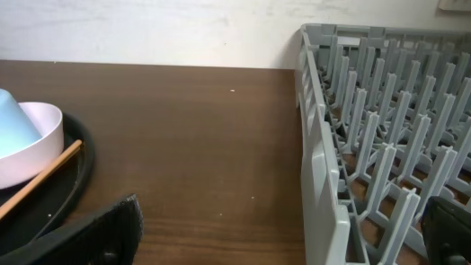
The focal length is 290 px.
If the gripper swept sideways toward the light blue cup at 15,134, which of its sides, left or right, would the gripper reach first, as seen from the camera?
right
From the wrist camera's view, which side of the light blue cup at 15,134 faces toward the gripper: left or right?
right
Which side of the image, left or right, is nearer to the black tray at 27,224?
left
